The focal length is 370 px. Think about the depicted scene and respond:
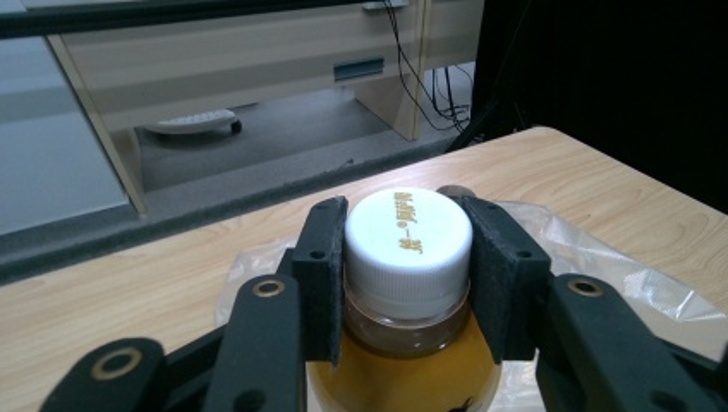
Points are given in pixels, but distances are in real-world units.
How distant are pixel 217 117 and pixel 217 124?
3.1 centimetres

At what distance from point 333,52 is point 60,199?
1036 mm

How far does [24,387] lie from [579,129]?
1.635 metres

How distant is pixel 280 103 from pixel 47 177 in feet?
3.830

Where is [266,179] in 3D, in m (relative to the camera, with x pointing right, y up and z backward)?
(-0.395, 0.109, -1.509)

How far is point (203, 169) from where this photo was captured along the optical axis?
5.144ft

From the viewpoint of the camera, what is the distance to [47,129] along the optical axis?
3.482 ft

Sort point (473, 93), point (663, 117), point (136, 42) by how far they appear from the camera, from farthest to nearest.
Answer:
1. point (473, 93)
2. point (663, 117)
3. point (136, 42)

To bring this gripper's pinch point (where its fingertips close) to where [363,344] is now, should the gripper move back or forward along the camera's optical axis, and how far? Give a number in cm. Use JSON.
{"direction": "back", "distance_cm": 3.2}

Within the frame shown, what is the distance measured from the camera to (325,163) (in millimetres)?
1599

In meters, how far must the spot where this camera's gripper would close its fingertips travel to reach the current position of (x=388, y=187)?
0.349

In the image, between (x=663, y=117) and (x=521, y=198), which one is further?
(x=663, y=117)

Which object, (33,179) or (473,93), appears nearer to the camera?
(33,179)

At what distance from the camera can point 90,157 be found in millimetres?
1156

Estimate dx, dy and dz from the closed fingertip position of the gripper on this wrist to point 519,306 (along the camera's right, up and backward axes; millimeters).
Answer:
(20, -12, 43)

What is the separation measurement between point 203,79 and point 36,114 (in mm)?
455

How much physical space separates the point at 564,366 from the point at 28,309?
41.6 cm

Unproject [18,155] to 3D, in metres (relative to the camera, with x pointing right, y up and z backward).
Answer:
(-0.998, 0.147, -1.066)

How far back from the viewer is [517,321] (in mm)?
72

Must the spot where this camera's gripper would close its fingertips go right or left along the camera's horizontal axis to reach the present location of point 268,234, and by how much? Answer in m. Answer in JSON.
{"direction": "left", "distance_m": 0.110}

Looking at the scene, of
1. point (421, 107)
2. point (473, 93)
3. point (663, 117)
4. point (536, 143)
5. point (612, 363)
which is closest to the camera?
point (612, 363)

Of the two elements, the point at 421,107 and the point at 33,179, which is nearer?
the point at 33,179

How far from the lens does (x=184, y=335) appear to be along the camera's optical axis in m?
0.299

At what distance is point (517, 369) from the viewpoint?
259 mm

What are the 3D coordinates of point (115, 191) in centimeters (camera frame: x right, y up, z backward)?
(-84.6, 5.1, -125.9)

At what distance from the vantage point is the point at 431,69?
159.6 cm

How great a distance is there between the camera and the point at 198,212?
1354 millimetres
